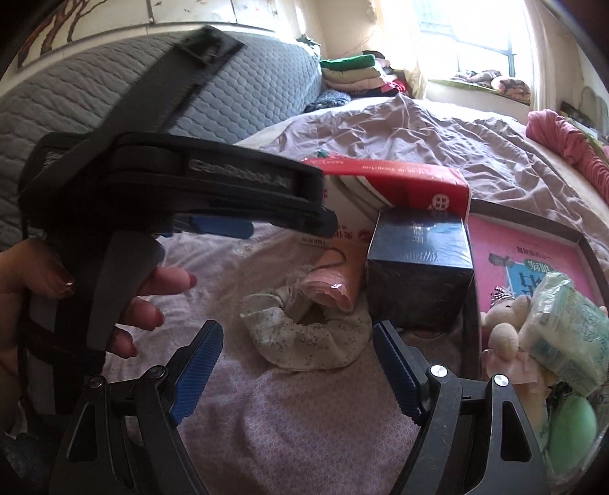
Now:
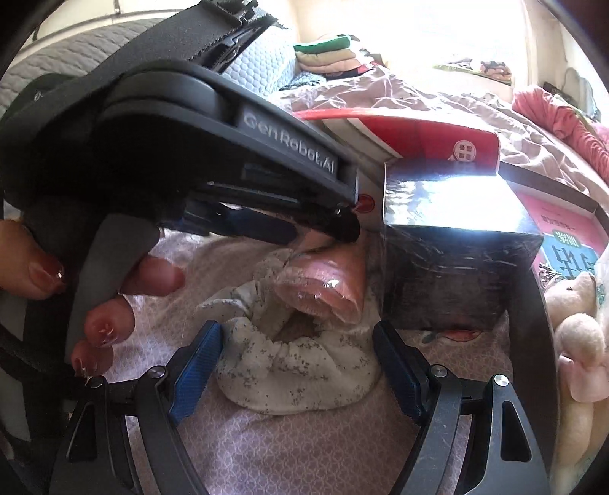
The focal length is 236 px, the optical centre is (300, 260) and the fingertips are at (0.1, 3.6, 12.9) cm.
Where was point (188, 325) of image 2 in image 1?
[235, 313]
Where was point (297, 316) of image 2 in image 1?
[314, 307]
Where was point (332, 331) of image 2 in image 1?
[335, 319]
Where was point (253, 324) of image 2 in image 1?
[284, 312]
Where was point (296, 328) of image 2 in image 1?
[313, 313]
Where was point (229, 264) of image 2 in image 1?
[267, 271]
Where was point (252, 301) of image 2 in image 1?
[286, 298]
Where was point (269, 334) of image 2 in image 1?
[295, 319]
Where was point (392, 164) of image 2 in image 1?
[385, 212]
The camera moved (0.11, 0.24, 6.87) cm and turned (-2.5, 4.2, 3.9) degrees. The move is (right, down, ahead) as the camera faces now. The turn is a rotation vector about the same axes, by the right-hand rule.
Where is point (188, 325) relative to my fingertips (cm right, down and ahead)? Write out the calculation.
Match in image 1: (235, 313)
Lens distortion: too large to triangulate
Estimated depth ≈ 13.3 cm
Right of the camera ≈ -7.1 cm
Down from the camera ≈ 4.1 cm
From the fingertips = (right, down, depth) - fingertips = (-7.1, 4.1, 13.3) - (0.1, 3.6, 12.9) = (-7.2, 0.5, 0.4) cm
Is that point where the fingertips would close? no
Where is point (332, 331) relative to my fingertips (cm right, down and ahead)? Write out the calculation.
Match in image 1: (335, 319)
Lens distortion: small
Without the rotation = (335, 319) rotated by (2.5, -4.2, -3.9) degrees = (321, 306)
Disparity in y = 306 - 331 = -25 px
Pixels from centre = 306 - 260 = 46 px
Depth = (focal length · move down - pixels from centre · move ahead) / disparity = (236 · 0.24 - 46 · 6.87) / (-25) = (56.64 - 316.02) / (-25) = -259.38 / (-25) = 10.4 cm
Right of the camera = (x - centre x) · depth / focal length = (332 - 300) · 10.4 / 236 = 1.4 cm
Down from the camera = (y - centre y) · depth / focal length = (331 - 260) · 10.4 / 236 = 3.1 cm
From the fingertips = (right, down, depth) - fingertips = (1.4, 3.1, 10.4) - (0.1, 3.6, 12.9) = (1.3, -0.5, -2.5) cm
Is that point where the fingertips would close? maybe
